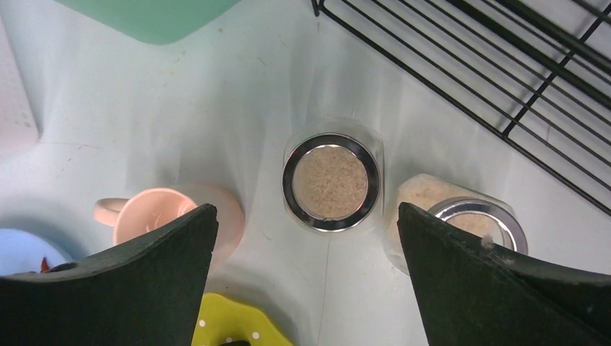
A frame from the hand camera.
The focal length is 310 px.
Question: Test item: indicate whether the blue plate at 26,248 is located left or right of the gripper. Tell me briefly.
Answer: Left!

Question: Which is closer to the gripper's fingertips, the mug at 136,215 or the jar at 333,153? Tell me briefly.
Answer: It's the jar that's closer.

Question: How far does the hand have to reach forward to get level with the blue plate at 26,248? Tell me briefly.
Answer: About 0.080 m.

